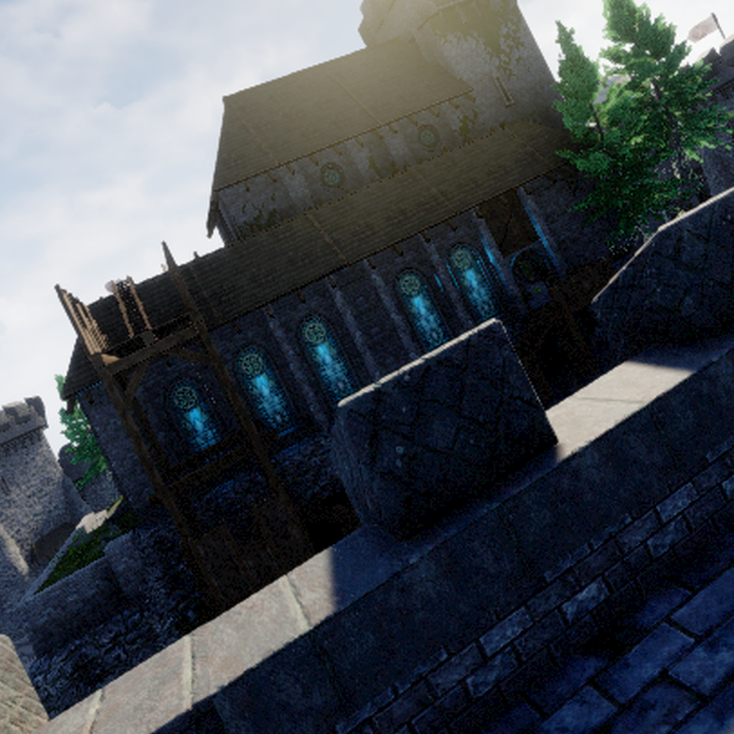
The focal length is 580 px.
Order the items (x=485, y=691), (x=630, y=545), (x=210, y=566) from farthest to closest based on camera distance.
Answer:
(x=210, y=566)
(x=630, y=545)
(x=485, y=691)

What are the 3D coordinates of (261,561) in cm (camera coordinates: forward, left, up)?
(1748, 308, -543)

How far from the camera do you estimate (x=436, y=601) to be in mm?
3709

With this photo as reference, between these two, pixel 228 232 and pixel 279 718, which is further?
pixel 228 232

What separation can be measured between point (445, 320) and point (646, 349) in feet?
71.5

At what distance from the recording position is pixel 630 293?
527 centimetres

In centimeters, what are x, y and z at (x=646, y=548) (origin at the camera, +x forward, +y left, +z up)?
(416, -187, -118)

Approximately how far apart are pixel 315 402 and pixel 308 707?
2133 centimetres

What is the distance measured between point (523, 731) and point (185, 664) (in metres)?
2.02

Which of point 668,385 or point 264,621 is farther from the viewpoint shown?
point 668,385

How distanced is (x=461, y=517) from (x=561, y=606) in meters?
0.84

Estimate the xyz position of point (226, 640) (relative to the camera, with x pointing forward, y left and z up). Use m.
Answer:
(3.84, 0.88, -1.66)

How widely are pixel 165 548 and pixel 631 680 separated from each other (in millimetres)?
21727

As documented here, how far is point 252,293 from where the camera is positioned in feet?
79.5

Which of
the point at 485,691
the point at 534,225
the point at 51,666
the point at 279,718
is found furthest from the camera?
the point at 534,225

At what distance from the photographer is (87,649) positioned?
838 inches

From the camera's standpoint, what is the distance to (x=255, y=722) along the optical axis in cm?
340

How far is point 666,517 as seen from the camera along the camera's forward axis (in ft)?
13.8

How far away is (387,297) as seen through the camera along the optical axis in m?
25.7

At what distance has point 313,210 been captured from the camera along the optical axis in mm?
26653

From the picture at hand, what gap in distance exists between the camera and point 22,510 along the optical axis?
171ft

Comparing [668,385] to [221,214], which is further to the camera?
[221,214]

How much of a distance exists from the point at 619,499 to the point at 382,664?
1867mm
